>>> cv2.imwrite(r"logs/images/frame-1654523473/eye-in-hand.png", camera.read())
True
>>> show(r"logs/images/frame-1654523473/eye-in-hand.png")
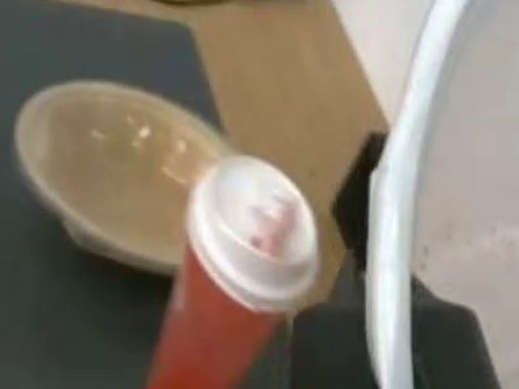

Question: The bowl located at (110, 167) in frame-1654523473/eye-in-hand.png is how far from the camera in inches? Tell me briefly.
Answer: It's about 23.8 inches away.

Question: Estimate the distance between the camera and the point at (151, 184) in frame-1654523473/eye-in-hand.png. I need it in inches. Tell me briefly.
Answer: Close to 24.5 inches.

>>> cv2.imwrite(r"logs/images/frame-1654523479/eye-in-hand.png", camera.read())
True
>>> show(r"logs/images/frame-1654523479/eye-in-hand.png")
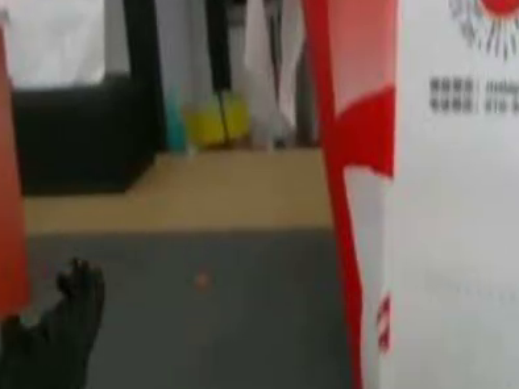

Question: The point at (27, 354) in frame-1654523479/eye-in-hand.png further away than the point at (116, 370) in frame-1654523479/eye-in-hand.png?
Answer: no

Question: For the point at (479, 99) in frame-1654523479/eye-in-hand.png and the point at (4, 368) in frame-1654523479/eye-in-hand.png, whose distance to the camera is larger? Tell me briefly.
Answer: The point at (479, 99) in frame-1654523479/eye-in-hand.png is more distant.

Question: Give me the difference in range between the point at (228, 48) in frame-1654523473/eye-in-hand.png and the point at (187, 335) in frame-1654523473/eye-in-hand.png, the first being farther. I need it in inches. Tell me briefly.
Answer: Roughly 16.1 inches.

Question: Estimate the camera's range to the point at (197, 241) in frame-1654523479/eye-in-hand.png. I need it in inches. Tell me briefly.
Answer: Close to 25.9 inches.

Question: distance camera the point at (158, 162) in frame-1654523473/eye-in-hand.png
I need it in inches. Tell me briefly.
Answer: That's 24.6 inches.

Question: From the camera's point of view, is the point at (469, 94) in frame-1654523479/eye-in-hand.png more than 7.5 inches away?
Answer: yes

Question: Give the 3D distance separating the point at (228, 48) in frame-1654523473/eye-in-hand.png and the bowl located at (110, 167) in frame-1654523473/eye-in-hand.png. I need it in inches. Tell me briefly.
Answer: About 11.2 inches, straight-line.

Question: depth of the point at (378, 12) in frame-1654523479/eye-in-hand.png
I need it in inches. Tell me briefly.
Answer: It's roughly 11.3 inches from the lens.

